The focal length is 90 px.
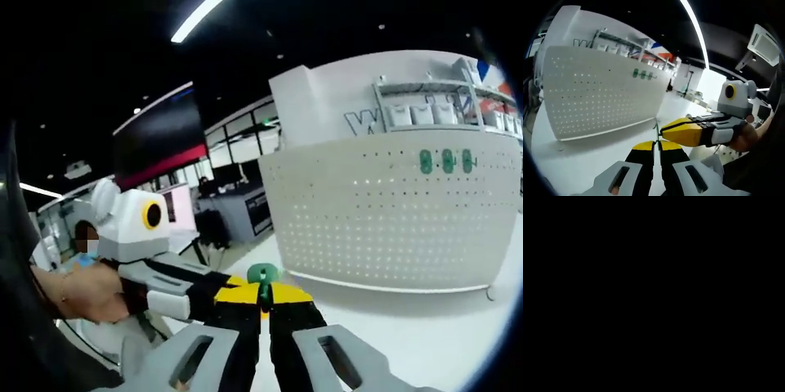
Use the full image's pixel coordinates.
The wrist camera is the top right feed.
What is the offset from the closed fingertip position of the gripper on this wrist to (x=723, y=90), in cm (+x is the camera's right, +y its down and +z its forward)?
(13.2, -6.8, 0.3)

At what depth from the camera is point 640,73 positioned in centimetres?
40.2

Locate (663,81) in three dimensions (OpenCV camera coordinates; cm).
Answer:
(5.7, -12.3, 58.1)

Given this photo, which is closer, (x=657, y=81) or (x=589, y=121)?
(x=589, y=121)

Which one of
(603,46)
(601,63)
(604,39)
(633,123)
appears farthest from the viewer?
(604,39)

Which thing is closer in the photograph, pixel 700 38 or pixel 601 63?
pixel 601 63

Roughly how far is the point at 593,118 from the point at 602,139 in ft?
0.360

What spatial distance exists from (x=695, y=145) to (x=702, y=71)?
5771 mm

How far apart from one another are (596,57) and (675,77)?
5.156 metres

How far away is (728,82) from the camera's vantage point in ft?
0.382

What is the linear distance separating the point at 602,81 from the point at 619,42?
8.809ft

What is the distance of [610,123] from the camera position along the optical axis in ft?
1.248

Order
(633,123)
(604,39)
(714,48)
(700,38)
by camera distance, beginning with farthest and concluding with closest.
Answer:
(714,48) > (700,38) > (604,39) > (633,123)

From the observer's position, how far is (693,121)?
11.6 cm

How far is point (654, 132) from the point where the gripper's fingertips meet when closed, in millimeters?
427

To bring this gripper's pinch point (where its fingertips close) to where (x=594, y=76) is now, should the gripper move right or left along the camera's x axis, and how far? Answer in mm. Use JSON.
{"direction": "left", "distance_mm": 207}

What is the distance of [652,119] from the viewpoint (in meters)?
0.667

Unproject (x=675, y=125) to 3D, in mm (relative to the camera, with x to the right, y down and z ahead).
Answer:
(27, 35, 113)

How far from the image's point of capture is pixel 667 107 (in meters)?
1.048

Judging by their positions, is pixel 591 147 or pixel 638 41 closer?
pixel 591 147

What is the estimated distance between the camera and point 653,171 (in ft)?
0.849

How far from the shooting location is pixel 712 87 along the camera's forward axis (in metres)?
4.381

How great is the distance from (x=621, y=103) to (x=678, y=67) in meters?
5.155

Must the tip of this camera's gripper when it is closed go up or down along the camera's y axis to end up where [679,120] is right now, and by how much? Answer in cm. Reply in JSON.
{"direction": "up", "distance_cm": 2.0}

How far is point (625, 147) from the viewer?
33.8 cm

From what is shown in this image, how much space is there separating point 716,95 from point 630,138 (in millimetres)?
5410

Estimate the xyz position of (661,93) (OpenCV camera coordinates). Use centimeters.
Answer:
(4.3, -4.7, 62.0)
